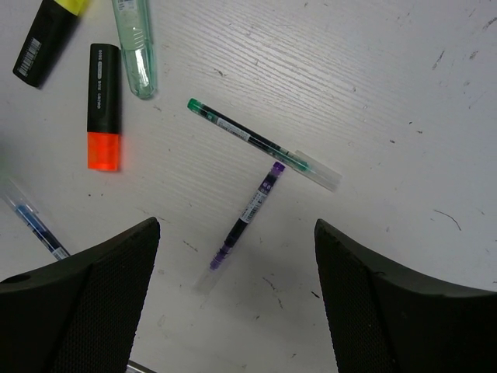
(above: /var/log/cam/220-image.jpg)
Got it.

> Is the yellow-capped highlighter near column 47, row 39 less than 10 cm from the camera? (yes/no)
no
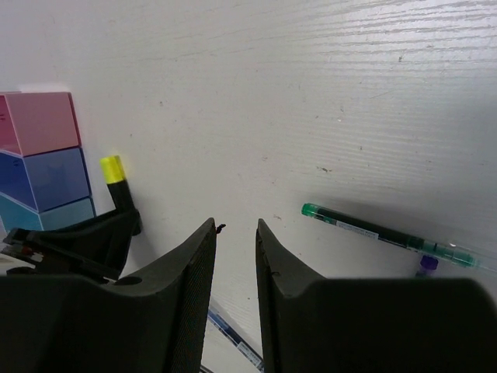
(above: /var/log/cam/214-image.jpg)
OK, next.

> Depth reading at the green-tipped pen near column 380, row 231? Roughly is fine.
21 cm
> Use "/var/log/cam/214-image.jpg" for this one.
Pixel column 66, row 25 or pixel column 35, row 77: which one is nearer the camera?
pixel column 66, row 25
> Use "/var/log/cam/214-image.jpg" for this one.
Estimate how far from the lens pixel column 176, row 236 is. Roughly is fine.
36 cm
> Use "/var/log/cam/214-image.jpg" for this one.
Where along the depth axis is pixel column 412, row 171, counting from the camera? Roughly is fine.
19 cm
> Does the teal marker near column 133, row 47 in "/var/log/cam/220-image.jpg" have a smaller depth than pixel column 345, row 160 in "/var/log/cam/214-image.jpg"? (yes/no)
no
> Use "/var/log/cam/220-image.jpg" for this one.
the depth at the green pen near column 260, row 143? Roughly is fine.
25 cm
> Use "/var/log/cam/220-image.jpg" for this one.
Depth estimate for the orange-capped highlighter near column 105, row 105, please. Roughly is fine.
25 cm
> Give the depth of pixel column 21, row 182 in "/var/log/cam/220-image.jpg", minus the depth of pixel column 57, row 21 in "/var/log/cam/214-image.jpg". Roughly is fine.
-8 cm
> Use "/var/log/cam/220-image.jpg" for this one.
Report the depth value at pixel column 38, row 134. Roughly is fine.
28 cm
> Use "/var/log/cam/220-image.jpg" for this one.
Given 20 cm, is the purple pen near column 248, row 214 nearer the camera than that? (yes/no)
no
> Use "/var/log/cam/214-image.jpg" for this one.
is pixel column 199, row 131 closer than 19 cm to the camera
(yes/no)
no
